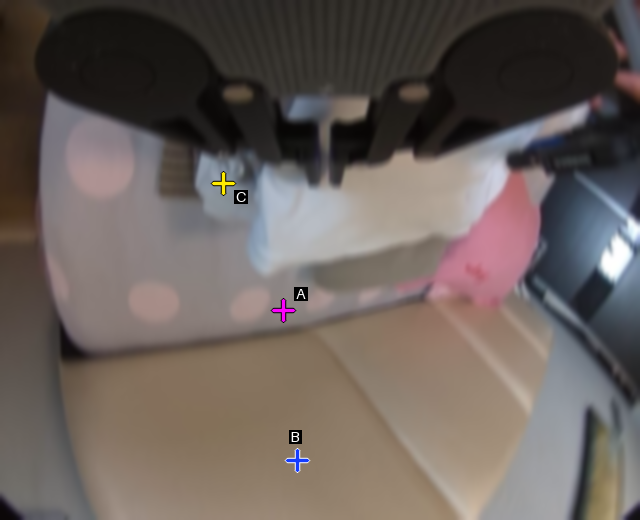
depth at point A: 546 millimeters.
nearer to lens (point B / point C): Point C.
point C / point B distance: 376 millimeters.
